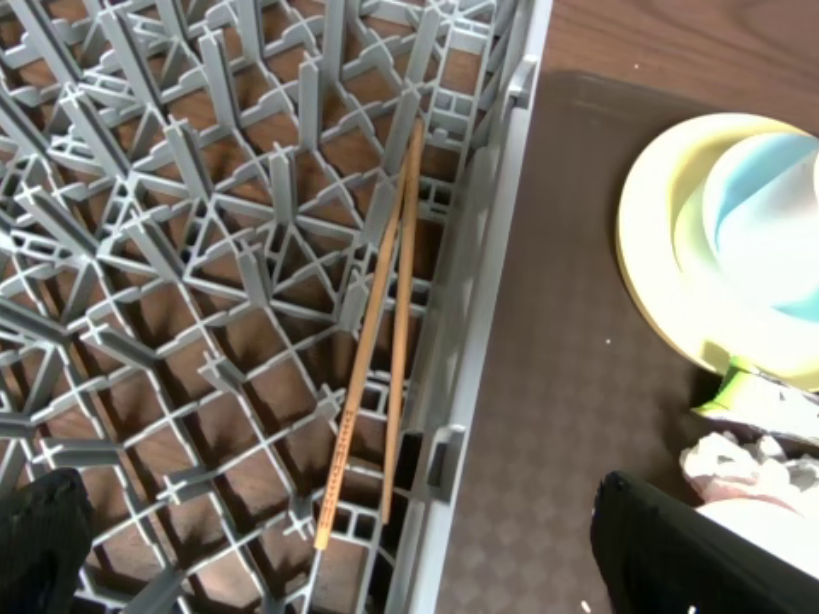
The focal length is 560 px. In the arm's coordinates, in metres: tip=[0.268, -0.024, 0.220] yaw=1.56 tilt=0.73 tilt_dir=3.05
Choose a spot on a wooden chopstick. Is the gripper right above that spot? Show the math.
Wooden chopstick: pixel (412, 162)
Where the gripper would land: (301, 474)
Offset right in the picture ~ 0.061 m
Offset up in the picture ~ 0.184 m
Picture right, in the arm's axes = (cos(yaw), sin(yaw)) = (cos(1.56), sin(1.56)) = (0.011, 1.000)
Picture up, in the arm's axes = (-sin(yaw), cos(yaw)) = (-1.000, 0.011)
Move = offset right * picture right + offset up * picture up = 0.061 * (0.011, 1.000) + 0.184 * (-1.000, 0.011) = (-0.183, 0.063) m
Target = tip + move = (0.268, -0.024) + (-0.183, 0.063) = (0.085, 0.039) m
Distance to move = sqrt((-0.183)**2 + 0.063**2) = 0.194 m
Lined up (within 0.02 m)? 0.194 >= 0.02, so no
